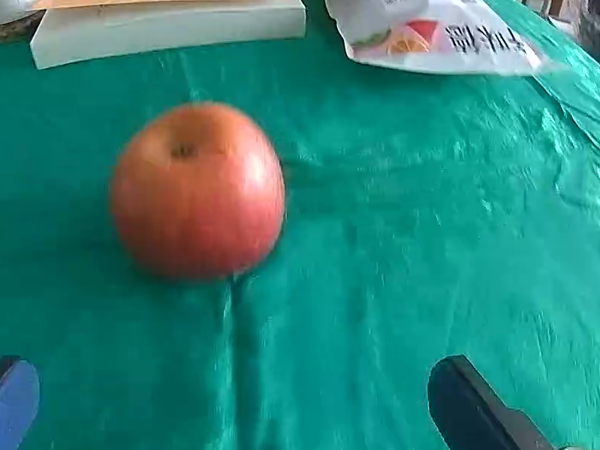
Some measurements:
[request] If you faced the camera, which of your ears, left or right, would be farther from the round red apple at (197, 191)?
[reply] left
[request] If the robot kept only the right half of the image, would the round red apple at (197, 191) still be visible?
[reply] no
